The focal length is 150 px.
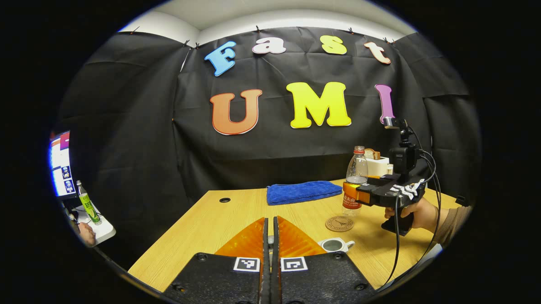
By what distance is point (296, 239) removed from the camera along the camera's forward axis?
3.57 inches

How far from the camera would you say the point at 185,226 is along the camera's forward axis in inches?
14.45

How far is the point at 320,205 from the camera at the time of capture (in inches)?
20.13

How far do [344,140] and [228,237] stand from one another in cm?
73.9

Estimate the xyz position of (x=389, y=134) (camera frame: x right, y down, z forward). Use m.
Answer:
(0.742, -0.133, 0.674)

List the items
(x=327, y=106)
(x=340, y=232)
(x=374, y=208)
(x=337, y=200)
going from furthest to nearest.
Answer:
(x=327, y=106), (x=337, y=200), (x=374, y=208), (x=340, y=232)

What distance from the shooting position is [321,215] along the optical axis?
436 mm

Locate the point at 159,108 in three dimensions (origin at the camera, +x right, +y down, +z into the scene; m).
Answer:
(-0.646, -0.301, 0.630)

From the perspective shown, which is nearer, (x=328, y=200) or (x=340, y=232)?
(x=340, y=232)

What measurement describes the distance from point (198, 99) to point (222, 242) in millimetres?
860

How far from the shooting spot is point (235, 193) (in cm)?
70.6

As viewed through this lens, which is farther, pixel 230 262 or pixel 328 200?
pixel 328 200

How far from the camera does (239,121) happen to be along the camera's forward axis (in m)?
0.763

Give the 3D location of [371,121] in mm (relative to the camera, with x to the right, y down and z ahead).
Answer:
(588, -209, 682)

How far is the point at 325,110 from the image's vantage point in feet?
2.358

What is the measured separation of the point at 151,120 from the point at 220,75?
540 millimetres

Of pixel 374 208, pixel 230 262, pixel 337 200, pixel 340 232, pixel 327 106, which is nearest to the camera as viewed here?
pixel 230 262

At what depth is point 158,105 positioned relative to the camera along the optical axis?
24.27 inches

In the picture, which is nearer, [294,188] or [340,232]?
[340,232]

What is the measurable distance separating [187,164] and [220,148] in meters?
0.252

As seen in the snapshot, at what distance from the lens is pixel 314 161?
0.736 metres

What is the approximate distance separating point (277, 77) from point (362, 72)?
1.883ft

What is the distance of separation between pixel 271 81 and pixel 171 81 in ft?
2.184
